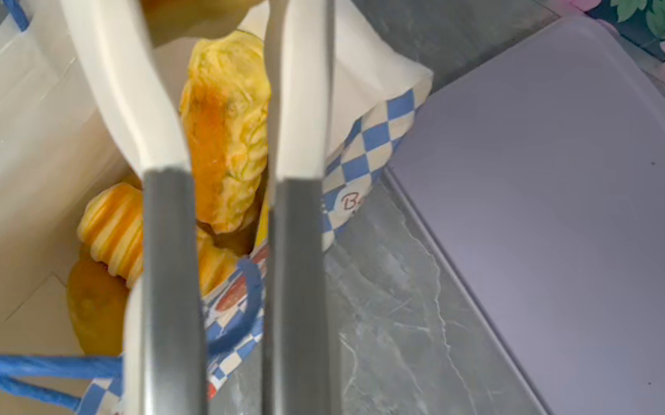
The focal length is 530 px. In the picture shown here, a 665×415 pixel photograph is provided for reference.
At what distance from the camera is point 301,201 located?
72 mm

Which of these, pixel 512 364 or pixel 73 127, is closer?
pixel 73 127

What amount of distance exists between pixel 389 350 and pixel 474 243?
0.390 ft

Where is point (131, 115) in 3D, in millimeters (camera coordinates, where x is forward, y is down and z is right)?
(70, -12, -28)

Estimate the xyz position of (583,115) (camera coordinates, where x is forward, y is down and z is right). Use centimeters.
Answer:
(55.8, -8.2, 22.8)

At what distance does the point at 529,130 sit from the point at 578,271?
0.418ft

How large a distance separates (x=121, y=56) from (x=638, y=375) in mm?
533

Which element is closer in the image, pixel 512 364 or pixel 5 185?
pixel 5 185

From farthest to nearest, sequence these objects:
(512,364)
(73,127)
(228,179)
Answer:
(512,364) > (228,179) > (73,127)

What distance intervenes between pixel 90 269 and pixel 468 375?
1.045 feet

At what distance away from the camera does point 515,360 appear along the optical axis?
48.4 centimetres

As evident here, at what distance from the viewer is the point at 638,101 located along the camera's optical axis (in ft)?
1.881

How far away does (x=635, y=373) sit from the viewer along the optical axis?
50.2 cm

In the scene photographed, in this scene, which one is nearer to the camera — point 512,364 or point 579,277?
point 512,364

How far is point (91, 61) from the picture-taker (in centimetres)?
7.5

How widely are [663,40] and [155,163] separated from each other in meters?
0.657

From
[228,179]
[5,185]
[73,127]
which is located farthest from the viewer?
[228,179]

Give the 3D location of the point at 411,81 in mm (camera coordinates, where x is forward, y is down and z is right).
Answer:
(222, -47, 29)

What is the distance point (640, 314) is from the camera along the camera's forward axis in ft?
1.697

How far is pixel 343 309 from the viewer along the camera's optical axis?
0.472 meters

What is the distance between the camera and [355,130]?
22.6 centimetres

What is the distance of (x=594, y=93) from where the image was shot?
1.861 ft

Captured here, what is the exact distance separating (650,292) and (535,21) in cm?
26.3
